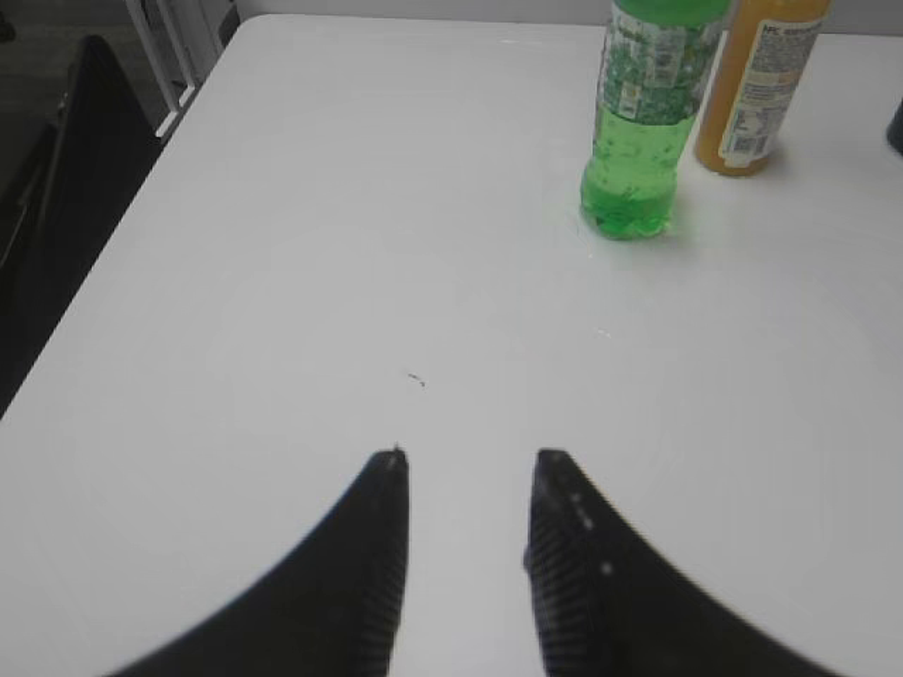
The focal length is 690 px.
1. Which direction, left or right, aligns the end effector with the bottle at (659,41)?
right
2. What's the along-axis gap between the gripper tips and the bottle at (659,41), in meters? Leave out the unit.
0.280
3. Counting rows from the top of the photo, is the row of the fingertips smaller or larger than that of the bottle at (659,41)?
larger
